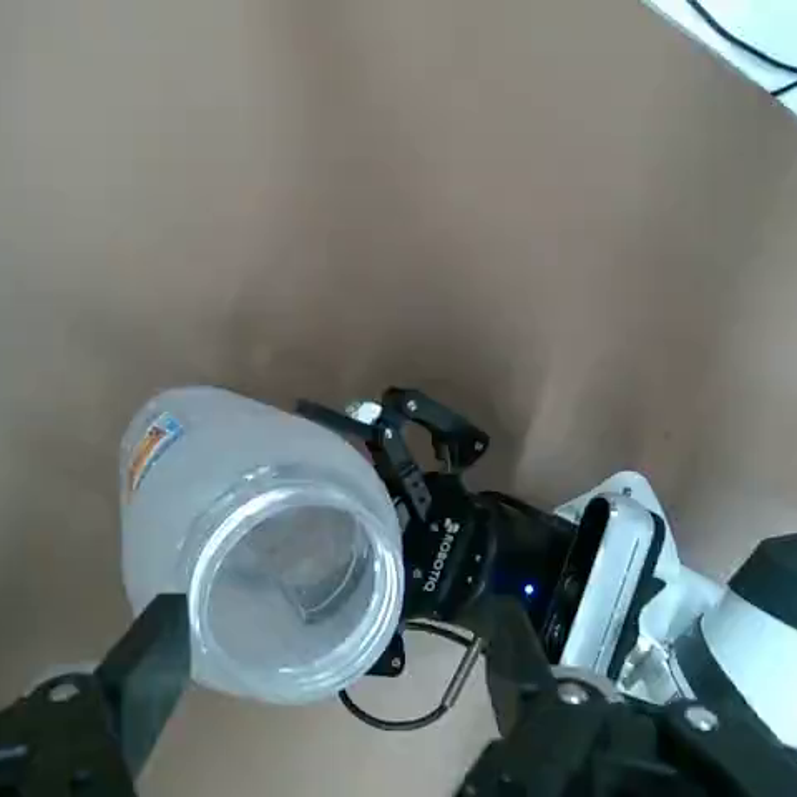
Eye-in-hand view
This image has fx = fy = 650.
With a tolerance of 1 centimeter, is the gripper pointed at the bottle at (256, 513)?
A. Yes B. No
B

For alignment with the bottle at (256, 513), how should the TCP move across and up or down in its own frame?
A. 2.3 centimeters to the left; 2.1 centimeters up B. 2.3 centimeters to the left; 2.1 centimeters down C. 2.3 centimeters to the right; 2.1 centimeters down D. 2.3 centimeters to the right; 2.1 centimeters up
A

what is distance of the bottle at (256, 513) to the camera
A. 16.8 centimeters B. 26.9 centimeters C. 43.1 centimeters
A

